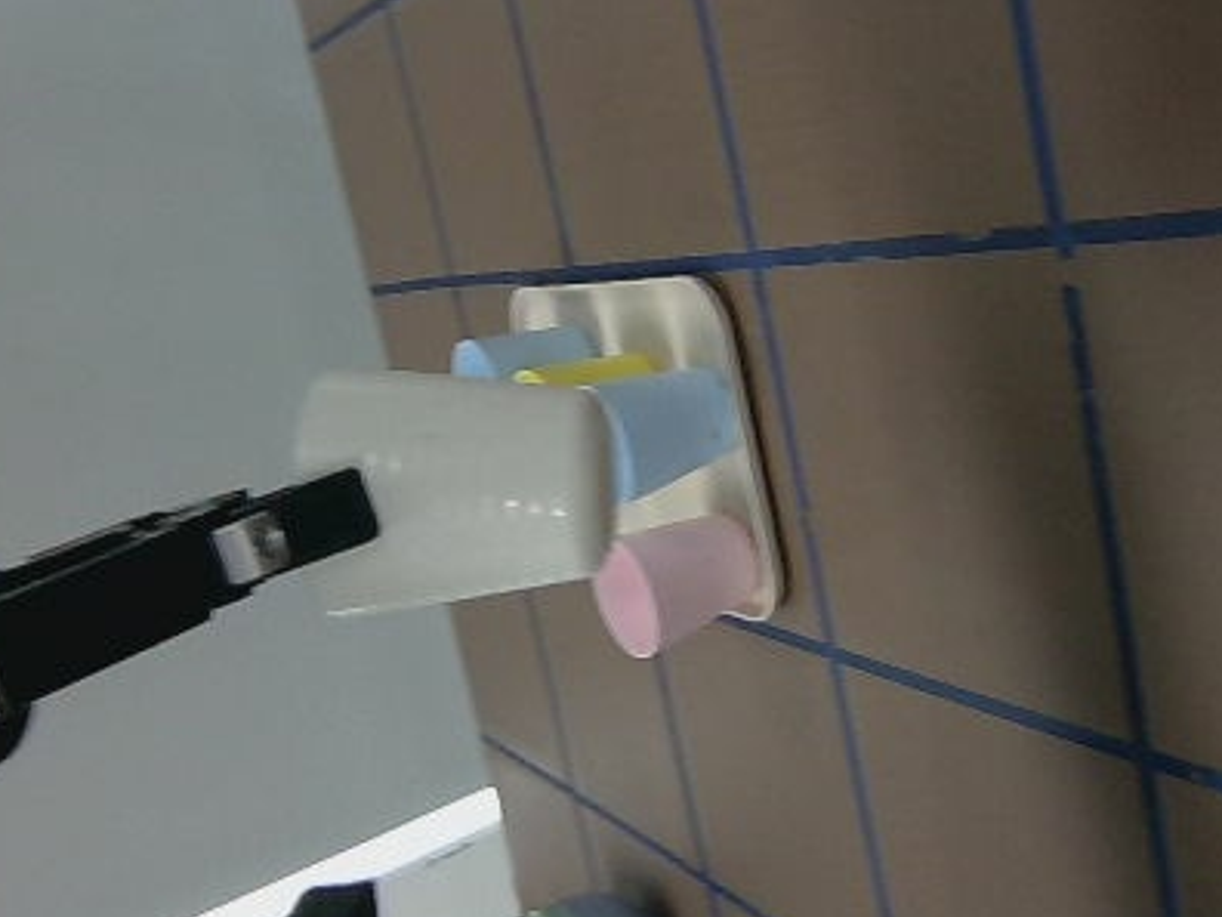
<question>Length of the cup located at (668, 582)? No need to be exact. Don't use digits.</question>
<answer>ten centimetres</answer>
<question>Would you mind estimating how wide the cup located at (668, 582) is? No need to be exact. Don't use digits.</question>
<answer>seven centimetres</answer>
